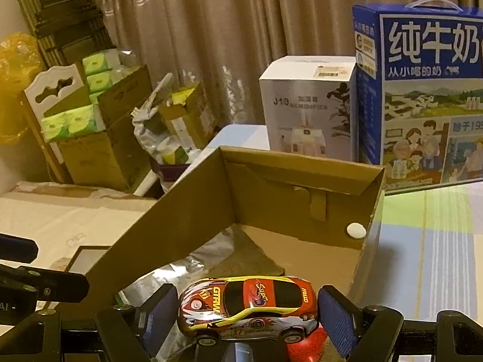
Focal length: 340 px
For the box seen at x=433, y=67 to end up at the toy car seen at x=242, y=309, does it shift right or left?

left

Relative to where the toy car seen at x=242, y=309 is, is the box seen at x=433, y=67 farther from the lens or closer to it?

farther

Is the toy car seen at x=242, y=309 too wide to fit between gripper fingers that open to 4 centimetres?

no

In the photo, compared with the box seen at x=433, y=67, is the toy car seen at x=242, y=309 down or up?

down

